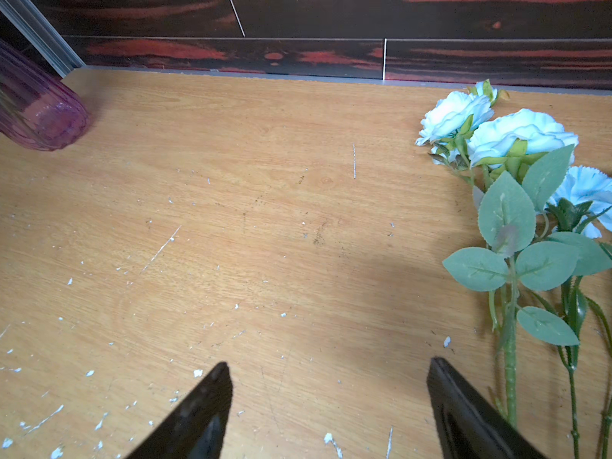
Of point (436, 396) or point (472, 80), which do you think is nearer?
point (436, 396)

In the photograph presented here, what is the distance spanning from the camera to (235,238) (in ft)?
0.939

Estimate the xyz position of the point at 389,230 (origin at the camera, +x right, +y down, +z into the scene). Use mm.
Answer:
(86, 1, 255)

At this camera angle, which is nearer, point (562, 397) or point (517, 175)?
point (562, 397)

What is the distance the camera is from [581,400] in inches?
6.50

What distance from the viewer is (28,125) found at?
414 mm

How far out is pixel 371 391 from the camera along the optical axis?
0.194 metres

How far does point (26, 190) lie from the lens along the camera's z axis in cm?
39.6

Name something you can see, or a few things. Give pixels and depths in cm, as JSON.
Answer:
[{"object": "purple vase", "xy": [21, 107], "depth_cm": 39.9}]

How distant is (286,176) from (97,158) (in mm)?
300

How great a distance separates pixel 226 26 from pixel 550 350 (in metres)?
0.555

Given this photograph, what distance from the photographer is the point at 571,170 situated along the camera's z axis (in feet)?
0.631

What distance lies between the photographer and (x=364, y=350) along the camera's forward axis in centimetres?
20.9

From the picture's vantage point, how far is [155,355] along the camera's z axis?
24.1 centimetres

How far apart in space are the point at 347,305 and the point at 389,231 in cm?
8.2

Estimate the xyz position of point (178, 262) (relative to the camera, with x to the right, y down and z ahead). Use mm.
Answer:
(-134, 33, 285)

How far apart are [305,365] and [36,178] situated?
475 millimetres

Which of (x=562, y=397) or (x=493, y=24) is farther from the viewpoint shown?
(x=493, y=24)
